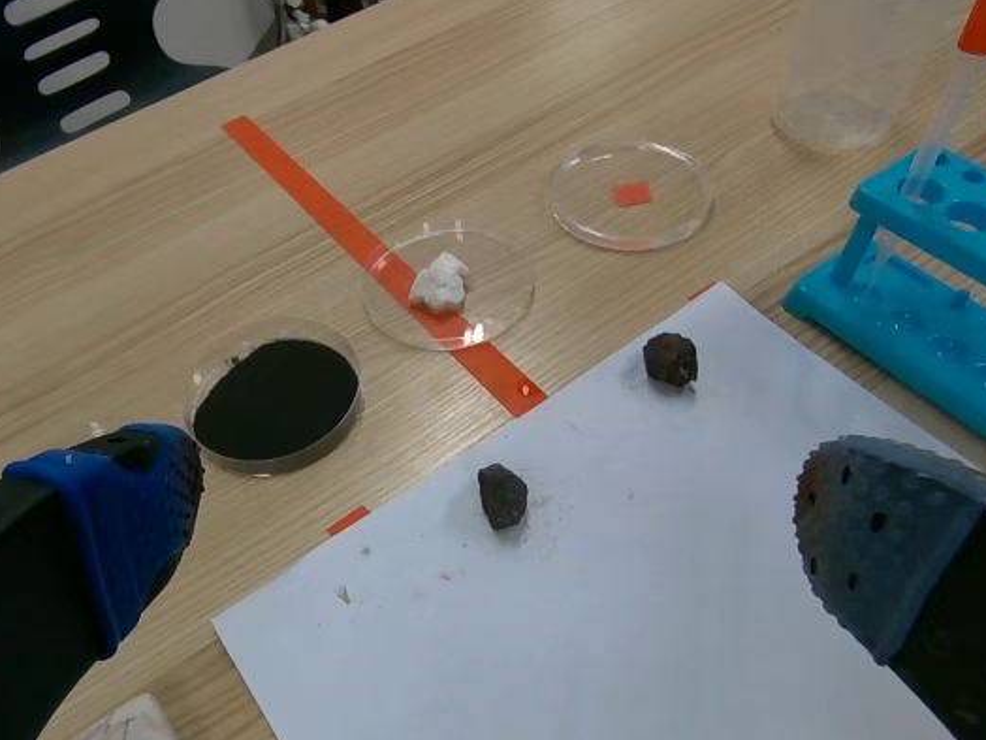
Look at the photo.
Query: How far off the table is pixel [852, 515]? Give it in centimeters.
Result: 19.6 cm
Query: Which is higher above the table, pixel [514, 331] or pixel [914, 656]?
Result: pixel [914, 656]
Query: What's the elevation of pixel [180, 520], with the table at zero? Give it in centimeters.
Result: 19.5 cm
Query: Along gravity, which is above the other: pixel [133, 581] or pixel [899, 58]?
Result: pixel [133, 581]
